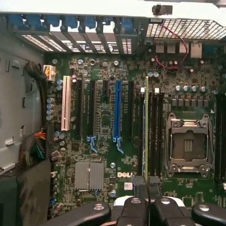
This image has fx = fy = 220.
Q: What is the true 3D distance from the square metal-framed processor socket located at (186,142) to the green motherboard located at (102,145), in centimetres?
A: Best guess: 13.7 cm.
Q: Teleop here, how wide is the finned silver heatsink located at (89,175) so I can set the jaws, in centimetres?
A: Maybe 4.4 cm.
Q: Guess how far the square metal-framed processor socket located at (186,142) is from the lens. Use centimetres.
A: Looks like 35.6 cm.
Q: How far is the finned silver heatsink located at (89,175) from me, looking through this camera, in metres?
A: Looks like 0.347 m.
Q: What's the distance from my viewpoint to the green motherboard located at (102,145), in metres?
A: The camera is 0.356 m from the green motherboard located at (102,145).
